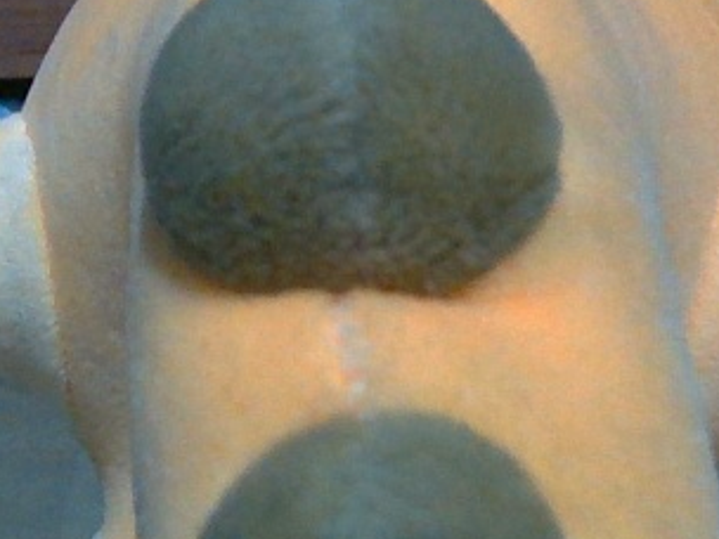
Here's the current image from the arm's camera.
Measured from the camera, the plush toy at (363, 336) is 6 centimetres away.
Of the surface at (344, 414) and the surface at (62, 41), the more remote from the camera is the surface at (62, 41).
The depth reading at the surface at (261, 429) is 7 centimetres.
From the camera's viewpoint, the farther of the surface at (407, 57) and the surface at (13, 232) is the surface at (13, 232).
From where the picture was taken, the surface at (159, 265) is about 7 centimetres away.
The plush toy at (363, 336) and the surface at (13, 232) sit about 7 centimetres from each other.
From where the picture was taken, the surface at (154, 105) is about 7 centimetres away.
